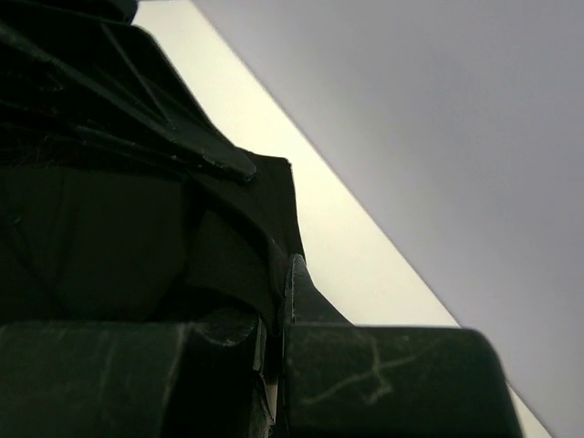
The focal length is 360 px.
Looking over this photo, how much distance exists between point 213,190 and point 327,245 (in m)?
0.44

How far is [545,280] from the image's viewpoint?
1.544 feet

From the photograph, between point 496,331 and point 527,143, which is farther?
point 496,331

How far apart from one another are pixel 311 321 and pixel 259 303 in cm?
1.8

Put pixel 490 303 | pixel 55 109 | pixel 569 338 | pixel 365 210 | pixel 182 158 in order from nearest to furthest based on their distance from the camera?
1. pixel 55 109
2. pixel 182 158
3. pixel 569 338
4. pixel 490 303
5. pixel 365 210

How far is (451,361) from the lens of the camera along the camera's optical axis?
0.03 metres

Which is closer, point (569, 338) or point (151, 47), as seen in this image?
point (151, 47)

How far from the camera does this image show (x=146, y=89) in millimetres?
130

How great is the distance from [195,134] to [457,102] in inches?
16.45

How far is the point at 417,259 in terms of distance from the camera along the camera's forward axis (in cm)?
61.1

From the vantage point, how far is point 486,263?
1.712 ft

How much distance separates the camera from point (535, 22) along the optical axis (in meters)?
0.37

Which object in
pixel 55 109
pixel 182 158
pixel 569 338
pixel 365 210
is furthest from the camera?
pixel 365 210

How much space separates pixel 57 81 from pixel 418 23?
46.5 cm

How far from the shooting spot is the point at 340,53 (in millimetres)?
560

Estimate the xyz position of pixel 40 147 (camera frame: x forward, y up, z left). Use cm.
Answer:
(12.0, 2.3, 8.8)

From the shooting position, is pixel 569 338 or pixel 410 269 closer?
pixel 569 338

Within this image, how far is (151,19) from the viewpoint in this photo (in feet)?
2.22

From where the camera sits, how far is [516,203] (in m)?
0.46

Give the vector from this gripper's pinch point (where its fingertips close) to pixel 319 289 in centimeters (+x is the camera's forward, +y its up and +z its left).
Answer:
(37.7, -8.9, -3.5)

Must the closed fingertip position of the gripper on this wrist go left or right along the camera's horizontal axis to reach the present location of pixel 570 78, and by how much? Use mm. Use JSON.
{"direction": "right", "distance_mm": 288}

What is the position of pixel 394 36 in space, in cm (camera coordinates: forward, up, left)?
(48.8, 24.6, -13.0)

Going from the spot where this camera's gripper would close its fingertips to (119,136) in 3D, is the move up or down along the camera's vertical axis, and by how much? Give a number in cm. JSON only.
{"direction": "up", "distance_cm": 4.8}

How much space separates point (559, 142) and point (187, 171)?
0.43 m

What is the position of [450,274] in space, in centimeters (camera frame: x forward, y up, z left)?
(57.5, -9.3, -24.2)

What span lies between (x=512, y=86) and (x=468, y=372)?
0.47 m

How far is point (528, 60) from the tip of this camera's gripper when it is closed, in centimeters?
39.9
